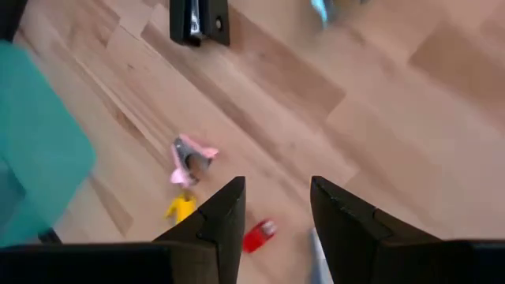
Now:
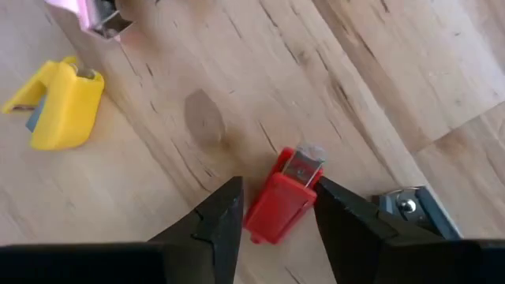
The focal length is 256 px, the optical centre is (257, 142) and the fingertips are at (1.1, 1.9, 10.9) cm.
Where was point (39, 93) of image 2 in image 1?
[173, 210]
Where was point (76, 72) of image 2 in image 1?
[184, 200]
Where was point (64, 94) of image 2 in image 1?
[181, 209]
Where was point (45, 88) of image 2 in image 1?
[175, 208]
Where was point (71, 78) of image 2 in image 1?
[183, 203]
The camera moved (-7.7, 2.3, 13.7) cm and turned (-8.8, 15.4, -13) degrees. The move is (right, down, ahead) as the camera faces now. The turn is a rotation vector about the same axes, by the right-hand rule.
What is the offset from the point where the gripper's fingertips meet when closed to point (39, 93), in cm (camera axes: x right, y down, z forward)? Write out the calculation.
In image 1: (173, 210)
Lens distortion: small
Without the rotation = (173, 210) rotated by (8.8, -15.4, 13) degrees = (80, 145)
Shift in y = 145 - 93 = 52 px
Pixels from centre = 145 - 142 = 3 px
Depth = (focal length * move down - pixels from centre * move ahead) / shift = (256 * 2.3 - 3 * 13.7) / 52 = (588.8 - 41.1) / 52 = 547.7 / 52 = 10.5 cm
Right of the camera ≈ -9.1 cm
Down from the camera ≈ -2.1 cm
From the fingertips = (right, down, depth) - fingertips = (-9.1, -2.1, 10.5) - (1.1, 1.9, 10.9) = (-10.2, -4.0, -0.4) cm
Between the fingers? no
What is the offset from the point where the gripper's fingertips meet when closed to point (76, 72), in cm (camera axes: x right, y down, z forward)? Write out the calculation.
In image 1: (184, 200)
Lens distortion: small
Without the rotation = (184, 200) rotated by (8.8, -15.4, 13) degrees = (96, 137)
Shift in y = 137 - 72 = 65 px
Pixels from centre = 137 - 142 = -5 px
Depth = (focal length * move down - pixels from centre * move ahead) / shift = (256 * 2.3 - (-5) * 13.7) / 65 = (588.8 - (-68.5)) / 65 = 657.3 / 65 = 10.1 cm
Right of the camera ≈ -7.3 cm
Down from the camera ≈ -2.8 cm
From the fingertips = (right, down, depth) - fingertips = (-7.3, -2.8, 10.1) - (1.1, 1.9, 10.9) = (-8.4, -4.7, -0.8) cm
Between the fingers? no
